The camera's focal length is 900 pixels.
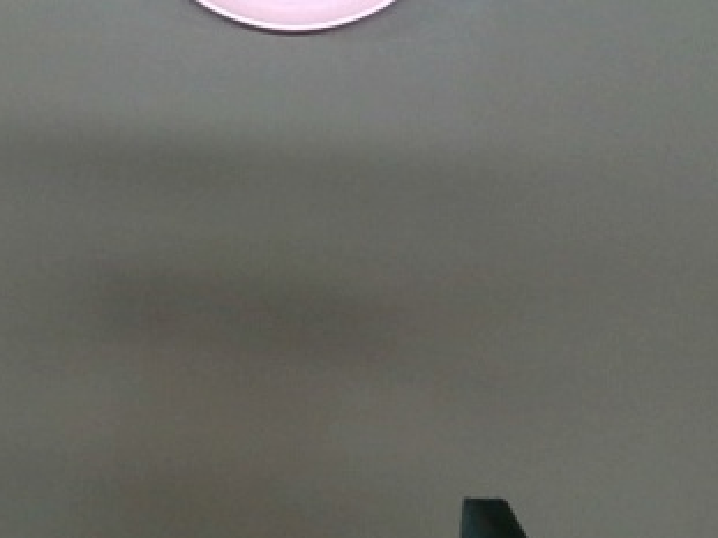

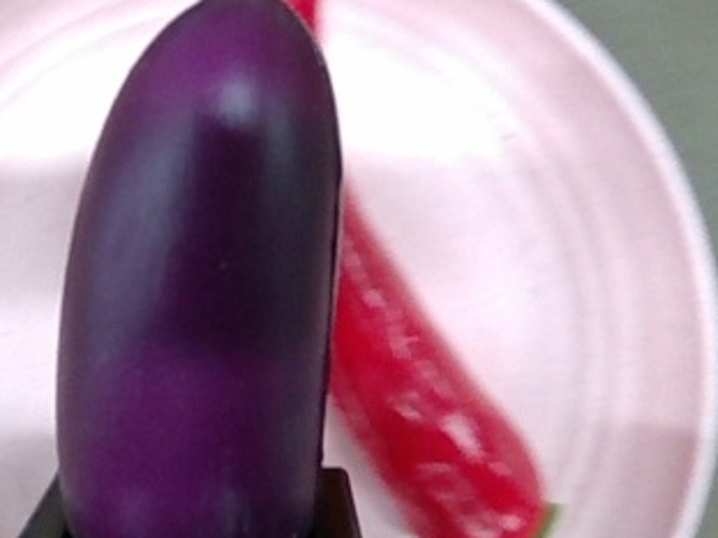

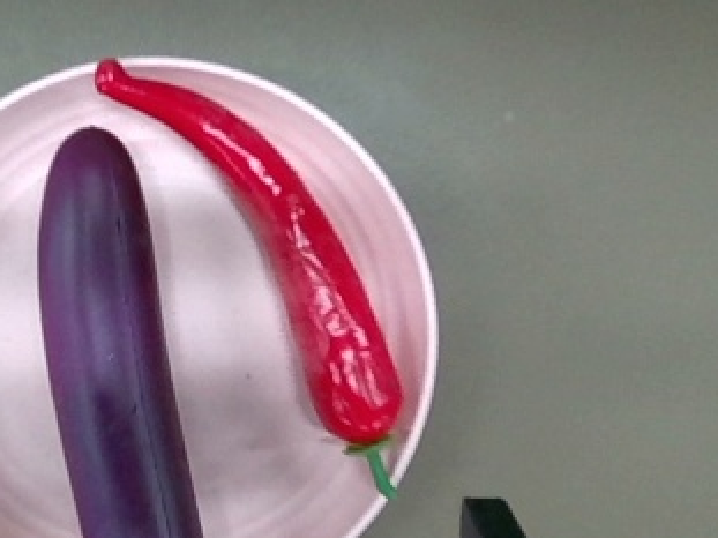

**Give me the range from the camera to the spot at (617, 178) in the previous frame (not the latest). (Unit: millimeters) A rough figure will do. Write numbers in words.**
two hundred five millimetres

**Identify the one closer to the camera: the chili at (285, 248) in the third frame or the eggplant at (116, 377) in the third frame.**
the eggplant

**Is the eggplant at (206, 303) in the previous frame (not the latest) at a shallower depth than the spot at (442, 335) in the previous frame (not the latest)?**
yes

